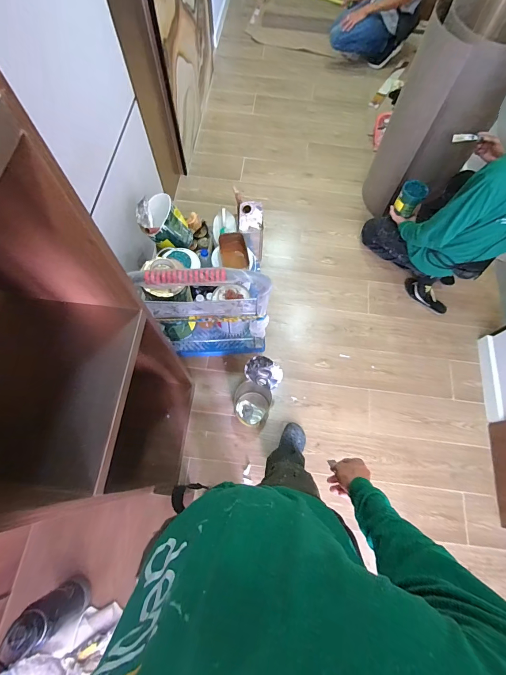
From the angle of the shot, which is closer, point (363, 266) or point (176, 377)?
point (176, 377)

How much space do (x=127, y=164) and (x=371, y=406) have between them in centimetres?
139.2

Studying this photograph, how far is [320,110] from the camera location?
205.0 cm

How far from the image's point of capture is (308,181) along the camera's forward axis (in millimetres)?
1870

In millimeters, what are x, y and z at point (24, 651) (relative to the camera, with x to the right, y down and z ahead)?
(-452, 623, 651)

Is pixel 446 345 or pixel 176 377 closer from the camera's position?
pixel 176 377

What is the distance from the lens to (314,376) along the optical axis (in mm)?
1519

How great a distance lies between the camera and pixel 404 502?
1320 mm

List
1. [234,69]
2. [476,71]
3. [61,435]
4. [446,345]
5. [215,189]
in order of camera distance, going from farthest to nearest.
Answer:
[234,69] → [215,189] → [446,345] → [476,71] → [61,435]

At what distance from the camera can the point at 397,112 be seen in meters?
1.455

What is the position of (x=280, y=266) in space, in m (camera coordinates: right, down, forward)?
(0.139, -0.357, 1.658)

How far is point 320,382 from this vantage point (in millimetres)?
1508

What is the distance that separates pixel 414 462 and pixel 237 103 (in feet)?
7.207

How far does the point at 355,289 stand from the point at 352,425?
0.676 meters

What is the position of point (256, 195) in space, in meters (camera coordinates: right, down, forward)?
(0.021, -0.811, 1.884)

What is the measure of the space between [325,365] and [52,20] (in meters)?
1.452

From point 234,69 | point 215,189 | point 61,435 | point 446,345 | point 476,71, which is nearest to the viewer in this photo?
point 61,435

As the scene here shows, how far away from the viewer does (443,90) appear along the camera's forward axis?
4.023 ft

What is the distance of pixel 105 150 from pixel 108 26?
0.329 metres

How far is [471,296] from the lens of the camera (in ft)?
5.341

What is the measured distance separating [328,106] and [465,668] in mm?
2498

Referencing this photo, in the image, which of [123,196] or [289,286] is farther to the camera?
[289,286]

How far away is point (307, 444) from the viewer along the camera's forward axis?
1.394m
